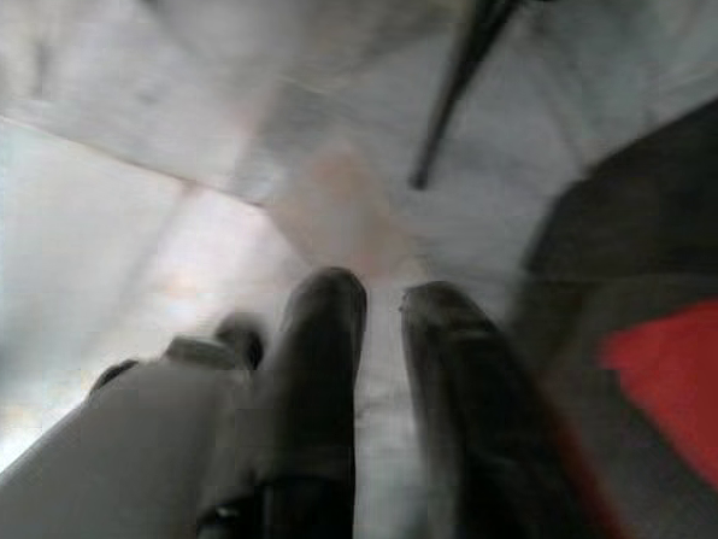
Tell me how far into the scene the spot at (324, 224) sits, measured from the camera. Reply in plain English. The spot at (324, 224) sits about 0.665 metres away.
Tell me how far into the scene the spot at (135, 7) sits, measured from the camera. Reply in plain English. The spot at (135, 7) sits about 0.604 metres away.
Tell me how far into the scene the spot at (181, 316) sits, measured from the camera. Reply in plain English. The spot at (181, 316) sits about 0.632 metres away.
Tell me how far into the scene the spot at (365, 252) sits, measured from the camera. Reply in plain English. The spot at (365, 252) sits about 0.675 metres away.
